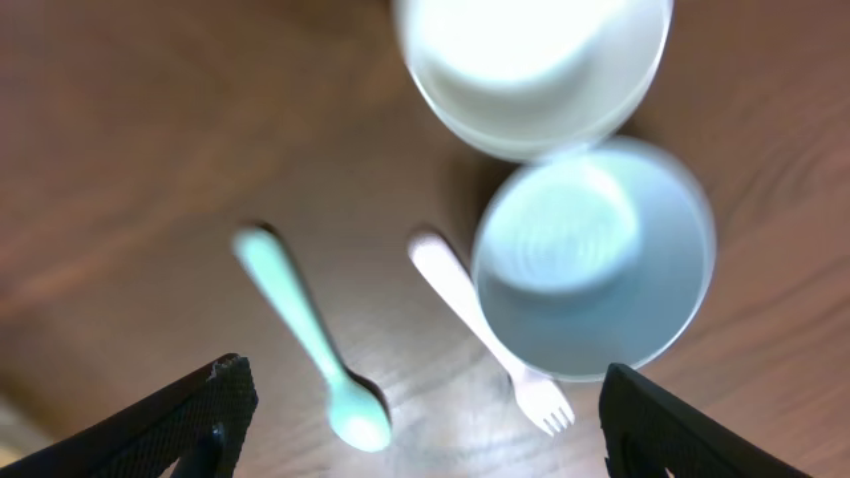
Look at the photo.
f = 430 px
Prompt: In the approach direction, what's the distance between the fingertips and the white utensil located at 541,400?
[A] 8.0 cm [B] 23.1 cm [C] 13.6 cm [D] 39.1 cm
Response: C

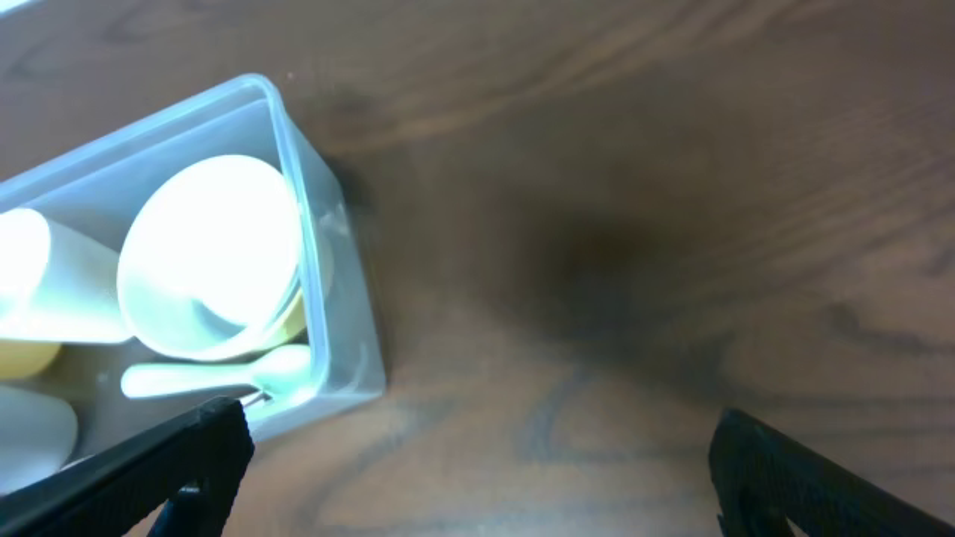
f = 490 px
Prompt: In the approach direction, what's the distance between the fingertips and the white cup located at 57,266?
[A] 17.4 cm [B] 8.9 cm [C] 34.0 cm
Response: A

